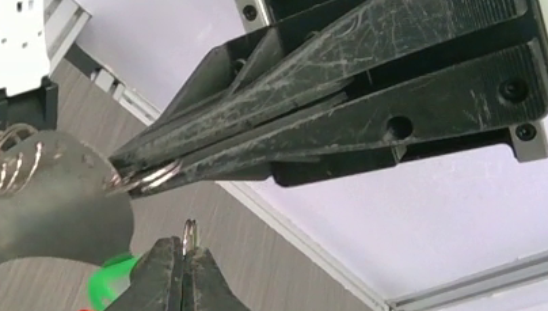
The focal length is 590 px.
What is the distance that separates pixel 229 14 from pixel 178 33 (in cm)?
7.5

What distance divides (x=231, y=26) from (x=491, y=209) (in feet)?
1.518

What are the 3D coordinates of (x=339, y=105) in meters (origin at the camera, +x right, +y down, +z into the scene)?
(0.018, -0.014, 0.175)

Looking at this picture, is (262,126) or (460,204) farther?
(460,204)

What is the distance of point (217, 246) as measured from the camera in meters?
0.750

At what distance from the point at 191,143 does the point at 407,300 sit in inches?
37.94

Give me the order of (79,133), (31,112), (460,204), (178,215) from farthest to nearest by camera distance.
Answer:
(460,204)
(178,215)
(79,133)
(31,112)

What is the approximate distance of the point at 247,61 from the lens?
8.00 inches

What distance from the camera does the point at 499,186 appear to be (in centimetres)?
86.0

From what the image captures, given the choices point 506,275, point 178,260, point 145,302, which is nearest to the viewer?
point 145,302

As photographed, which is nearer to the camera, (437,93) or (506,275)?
(437,93)

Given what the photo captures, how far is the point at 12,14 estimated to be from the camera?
402 millimetres

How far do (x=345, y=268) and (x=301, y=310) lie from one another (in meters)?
0.170

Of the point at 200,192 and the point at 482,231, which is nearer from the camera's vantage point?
the point at 200,192

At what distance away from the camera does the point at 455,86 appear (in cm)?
17.6

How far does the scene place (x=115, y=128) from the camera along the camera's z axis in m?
0.709

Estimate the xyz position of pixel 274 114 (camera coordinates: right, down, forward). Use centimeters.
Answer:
(0.0, -1.2, 17.2)

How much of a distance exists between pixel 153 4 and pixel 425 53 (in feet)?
1.999

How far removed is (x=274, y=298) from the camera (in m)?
0.791

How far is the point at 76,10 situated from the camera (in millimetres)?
741

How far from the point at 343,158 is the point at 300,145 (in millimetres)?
43

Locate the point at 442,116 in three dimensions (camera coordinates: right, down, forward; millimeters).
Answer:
(48, -11, 178)

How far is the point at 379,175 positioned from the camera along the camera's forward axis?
87.6 cm
